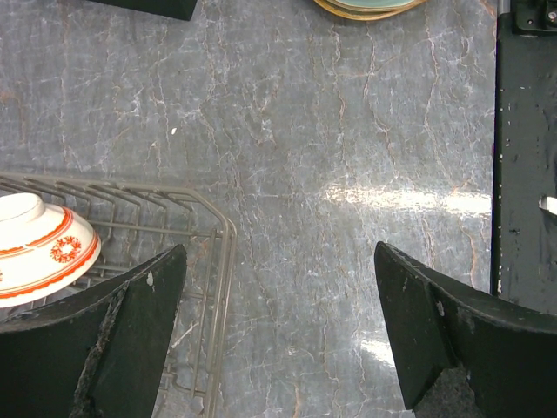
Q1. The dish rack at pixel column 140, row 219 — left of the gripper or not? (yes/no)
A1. yes

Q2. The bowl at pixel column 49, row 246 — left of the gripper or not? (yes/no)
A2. yes

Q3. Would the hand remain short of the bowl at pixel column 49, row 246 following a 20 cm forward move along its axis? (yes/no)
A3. no

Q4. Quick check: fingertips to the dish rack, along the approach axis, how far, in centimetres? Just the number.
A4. 14.7

